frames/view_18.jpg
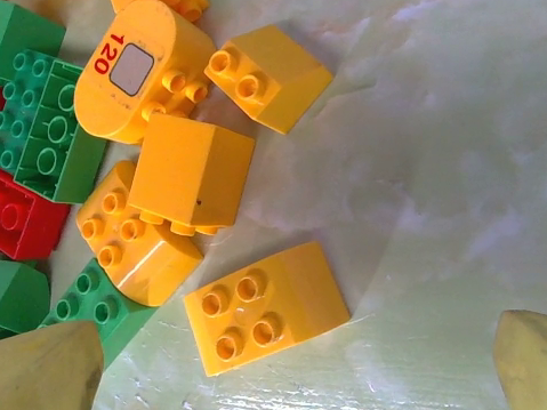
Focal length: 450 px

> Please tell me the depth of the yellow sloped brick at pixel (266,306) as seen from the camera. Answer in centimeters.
15.8 cm or so.
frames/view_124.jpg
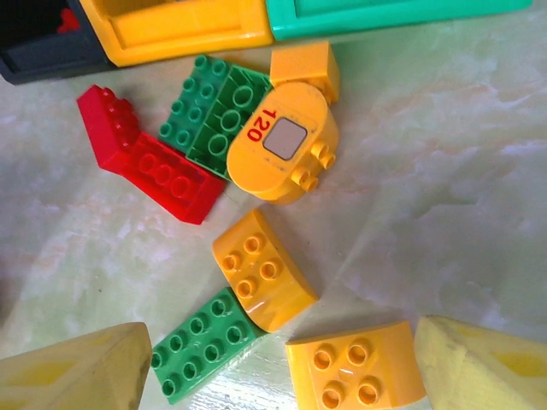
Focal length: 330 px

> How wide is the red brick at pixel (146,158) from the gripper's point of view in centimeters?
Maybe 3.3 cm.
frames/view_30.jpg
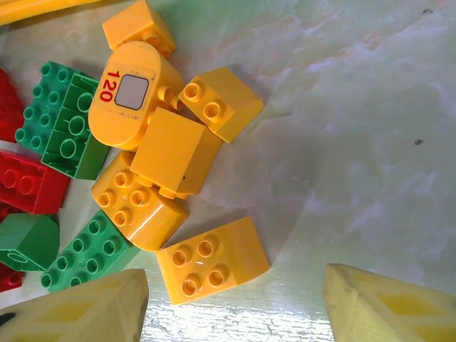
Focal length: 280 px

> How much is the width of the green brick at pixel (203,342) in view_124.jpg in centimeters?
Roughly 3.1 cm.
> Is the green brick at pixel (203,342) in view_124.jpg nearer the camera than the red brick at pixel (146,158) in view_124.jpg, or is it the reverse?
The green brick, I think.
